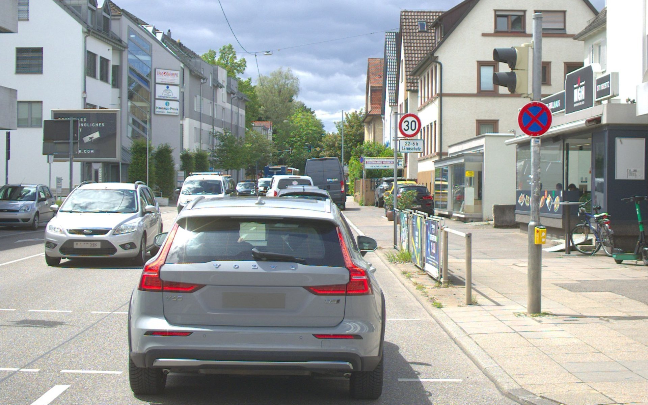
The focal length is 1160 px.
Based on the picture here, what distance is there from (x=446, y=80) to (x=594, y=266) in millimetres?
37904

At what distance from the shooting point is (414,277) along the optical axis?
758 inches

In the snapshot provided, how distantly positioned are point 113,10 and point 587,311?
2541 inches

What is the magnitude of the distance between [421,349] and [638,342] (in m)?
2.12

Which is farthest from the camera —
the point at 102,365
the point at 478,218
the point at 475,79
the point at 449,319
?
the point at 475,79

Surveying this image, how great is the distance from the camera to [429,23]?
7613 centimetres

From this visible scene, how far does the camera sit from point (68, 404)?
815 cm

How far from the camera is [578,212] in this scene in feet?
81.4

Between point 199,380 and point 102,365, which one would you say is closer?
point 199,380

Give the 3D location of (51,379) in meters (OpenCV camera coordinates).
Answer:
(-2.15, 1.43, 9.20)

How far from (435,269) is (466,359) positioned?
8563 millimetres

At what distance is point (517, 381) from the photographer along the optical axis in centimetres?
946

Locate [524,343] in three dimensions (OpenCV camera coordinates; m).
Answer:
(1.99, 1.42, 11.38)

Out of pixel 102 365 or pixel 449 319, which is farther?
pixel 449 319

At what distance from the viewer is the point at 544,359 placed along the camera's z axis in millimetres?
10401

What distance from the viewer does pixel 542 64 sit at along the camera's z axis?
185ft

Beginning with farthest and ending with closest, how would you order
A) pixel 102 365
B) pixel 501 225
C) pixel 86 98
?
pixel 86 98 → pixel 501 225 → pixel 102 365

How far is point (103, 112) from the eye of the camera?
6317 cm

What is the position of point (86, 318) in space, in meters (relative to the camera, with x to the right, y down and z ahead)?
(-2.69, 1.36, 13.21)

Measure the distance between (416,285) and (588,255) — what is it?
7.96 m

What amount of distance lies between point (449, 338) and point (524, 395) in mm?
3470

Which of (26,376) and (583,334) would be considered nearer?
(26,376)

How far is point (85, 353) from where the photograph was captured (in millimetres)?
10570
